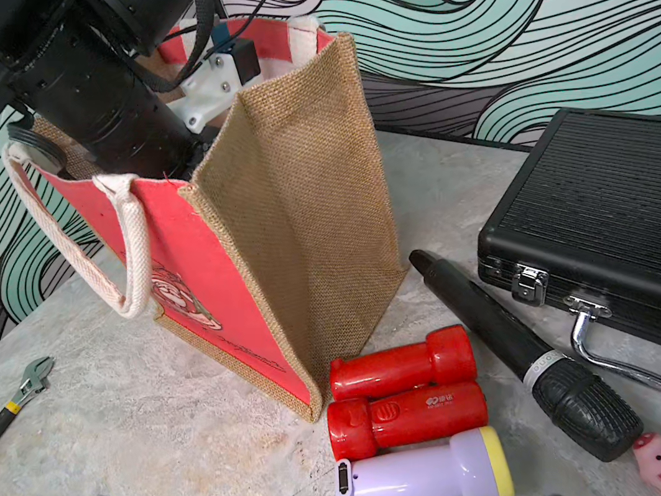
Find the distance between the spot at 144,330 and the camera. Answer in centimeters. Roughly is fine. Depth: 50 cm.
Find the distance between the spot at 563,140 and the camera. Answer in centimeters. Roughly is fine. Depth: 44 cm.
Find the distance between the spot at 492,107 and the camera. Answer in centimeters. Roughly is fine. Depth: 57 cm.
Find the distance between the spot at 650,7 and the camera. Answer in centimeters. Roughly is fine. Depth: 42 cm.
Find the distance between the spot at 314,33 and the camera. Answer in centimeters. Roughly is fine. Depth: 32 cm.
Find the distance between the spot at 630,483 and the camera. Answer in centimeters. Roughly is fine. Depth: 28 cm.
